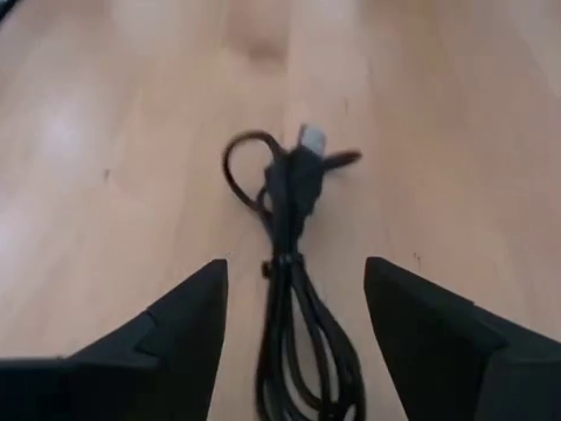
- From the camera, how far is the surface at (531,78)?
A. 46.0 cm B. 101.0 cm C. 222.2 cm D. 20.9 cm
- D. 20.9 cm
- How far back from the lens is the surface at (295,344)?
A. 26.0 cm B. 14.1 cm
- B. 14.1 cm
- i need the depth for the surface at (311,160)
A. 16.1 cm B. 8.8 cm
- A. 16.1 cm
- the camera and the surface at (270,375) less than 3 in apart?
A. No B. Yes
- A. No
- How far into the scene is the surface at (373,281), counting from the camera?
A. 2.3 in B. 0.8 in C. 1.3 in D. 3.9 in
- D. 3.9 in
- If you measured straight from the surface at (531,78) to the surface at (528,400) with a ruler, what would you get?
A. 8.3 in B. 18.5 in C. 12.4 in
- A. 8.3 in
